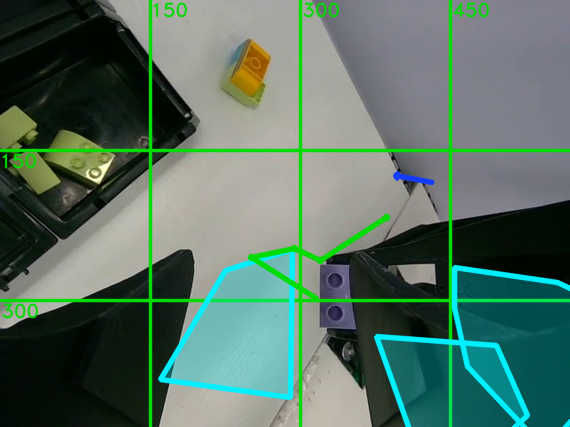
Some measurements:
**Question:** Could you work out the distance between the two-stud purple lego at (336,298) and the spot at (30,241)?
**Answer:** 20.2 centimetres.

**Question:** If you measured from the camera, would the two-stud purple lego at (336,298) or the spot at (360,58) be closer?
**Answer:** The two-stud purple lego at (336,298).

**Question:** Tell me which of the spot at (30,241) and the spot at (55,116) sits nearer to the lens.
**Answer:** The spot at (30,241).

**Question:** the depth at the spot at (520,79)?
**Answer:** 49.7 centimetres.

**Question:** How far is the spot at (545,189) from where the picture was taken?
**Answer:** 58.3 centimetres.

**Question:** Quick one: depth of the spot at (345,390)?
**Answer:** 52.6 centimetres.

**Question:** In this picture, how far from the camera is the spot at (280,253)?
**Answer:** 46.2 centimetres.

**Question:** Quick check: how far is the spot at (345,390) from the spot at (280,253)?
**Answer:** 24.5 centimetres.

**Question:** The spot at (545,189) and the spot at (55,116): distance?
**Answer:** 70.6 centimetres.

